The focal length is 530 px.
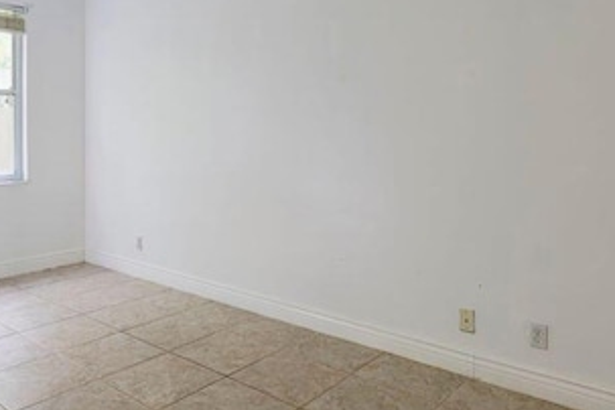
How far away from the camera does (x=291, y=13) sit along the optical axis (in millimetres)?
3290

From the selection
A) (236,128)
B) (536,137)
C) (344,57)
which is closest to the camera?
(536,137)

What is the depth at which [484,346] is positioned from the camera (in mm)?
2875

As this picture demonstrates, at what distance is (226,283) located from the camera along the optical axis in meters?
3.88

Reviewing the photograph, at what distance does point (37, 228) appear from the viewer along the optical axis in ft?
14.8

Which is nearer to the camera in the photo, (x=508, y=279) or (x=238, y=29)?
(x=508, y=279)

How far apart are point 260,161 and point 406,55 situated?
47.6 inches

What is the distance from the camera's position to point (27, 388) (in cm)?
255

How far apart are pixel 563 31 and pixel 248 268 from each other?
7.67 ft

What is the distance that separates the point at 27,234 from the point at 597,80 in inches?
168

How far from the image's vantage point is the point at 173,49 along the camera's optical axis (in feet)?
13.0

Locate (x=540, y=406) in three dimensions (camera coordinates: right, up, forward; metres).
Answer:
(0.99, -0.86, 2.68)

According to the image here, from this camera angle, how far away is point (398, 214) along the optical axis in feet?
9.94

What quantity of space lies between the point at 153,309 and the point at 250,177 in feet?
3.74

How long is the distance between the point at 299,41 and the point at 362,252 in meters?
1.34

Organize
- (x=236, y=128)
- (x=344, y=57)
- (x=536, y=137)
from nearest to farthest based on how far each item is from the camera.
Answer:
(x=536, y=137) < (x=344, y=57) < (x=236, y=128)

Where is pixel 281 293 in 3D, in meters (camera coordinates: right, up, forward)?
(-0.20, -0.56, 3.60)

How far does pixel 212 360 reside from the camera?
299cm

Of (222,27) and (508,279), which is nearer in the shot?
(508,279)

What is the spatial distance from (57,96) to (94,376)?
2824 mm

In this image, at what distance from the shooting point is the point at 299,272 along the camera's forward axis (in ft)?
11.5

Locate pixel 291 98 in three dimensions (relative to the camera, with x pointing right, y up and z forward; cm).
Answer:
(-12, 69, 337)

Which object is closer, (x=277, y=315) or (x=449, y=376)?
(x=449, y=376)
